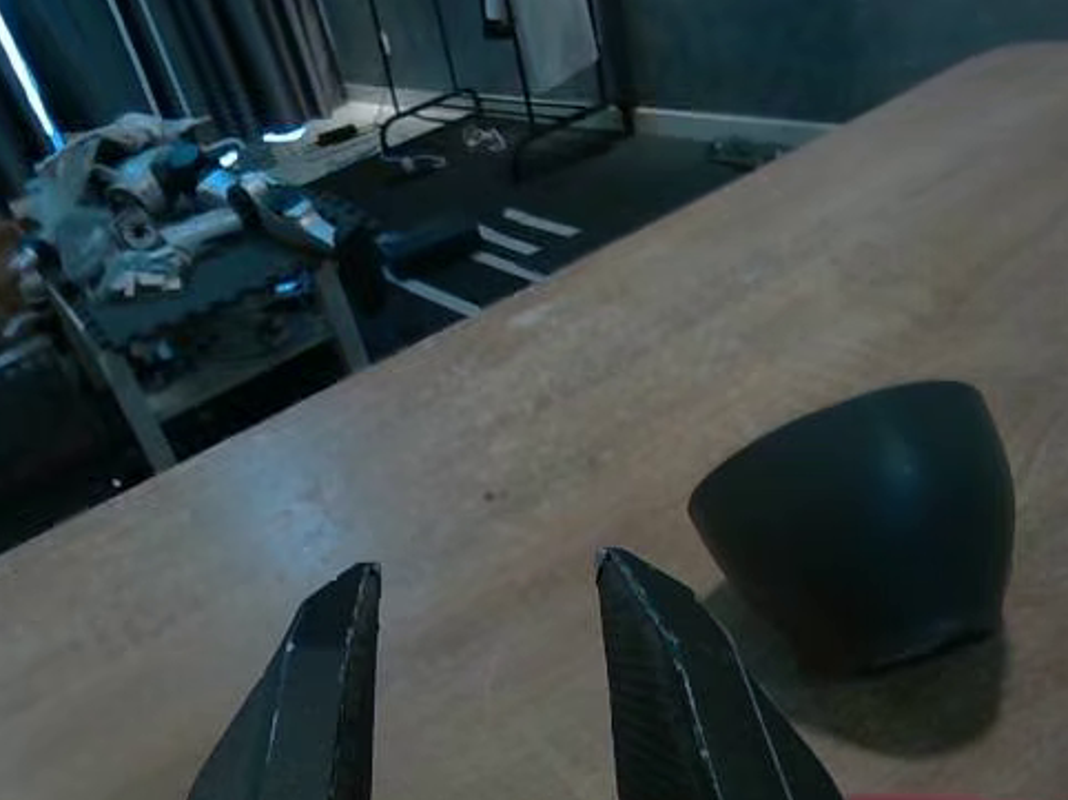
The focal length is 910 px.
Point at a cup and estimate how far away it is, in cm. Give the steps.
Location: (863, 519)
Endpoints: (821, 408), (909, 663)
Span in the image = sqrt((909 - 821)**2 + (663 - 408)**2) = 270 px
Physical span ~ 7.7 cm
Distance = focal length * physical span / span in the image = 910 * 7.7 / 270 = 26.0 cm
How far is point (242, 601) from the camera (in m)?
0.401
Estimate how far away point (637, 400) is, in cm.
44.3
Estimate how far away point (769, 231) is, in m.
0.555
